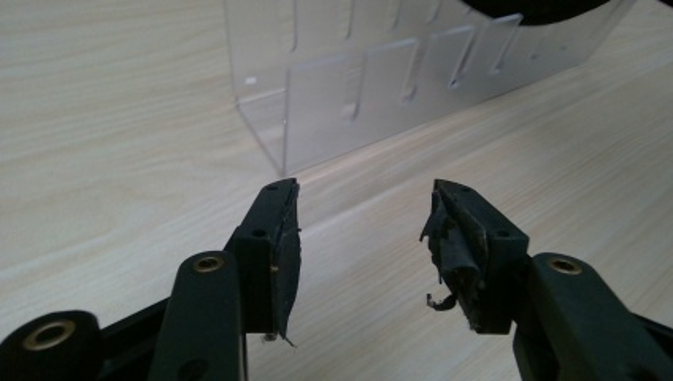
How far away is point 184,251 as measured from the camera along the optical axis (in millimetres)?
160

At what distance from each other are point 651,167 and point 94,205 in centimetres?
35.0

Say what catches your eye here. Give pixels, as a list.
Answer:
- clear rack (381, 88)

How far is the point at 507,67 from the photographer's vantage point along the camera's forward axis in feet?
0.765

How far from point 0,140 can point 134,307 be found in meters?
0.124

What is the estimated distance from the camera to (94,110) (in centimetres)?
20.0

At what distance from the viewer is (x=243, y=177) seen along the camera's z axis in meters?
0.189

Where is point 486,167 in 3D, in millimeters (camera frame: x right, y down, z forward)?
(96, -15, 220)

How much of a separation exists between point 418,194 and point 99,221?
16.4cm

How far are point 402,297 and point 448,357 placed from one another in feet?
0.103

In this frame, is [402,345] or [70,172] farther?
[70,172]

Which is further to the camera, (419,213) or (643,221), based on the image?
(643,221)

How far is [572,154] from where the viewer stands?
24.0 cm

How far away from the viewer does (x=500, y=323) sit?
0.261 ft

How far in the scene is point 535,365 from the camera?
6.6 cm

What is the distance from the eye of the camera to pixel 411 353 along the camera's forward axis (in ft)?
0.488

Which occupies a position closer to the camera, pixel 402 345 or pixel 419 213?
pixel 402 345

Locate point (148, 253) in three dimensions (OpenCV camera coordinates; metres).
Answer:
(-0.086, 0.029, 0.157)
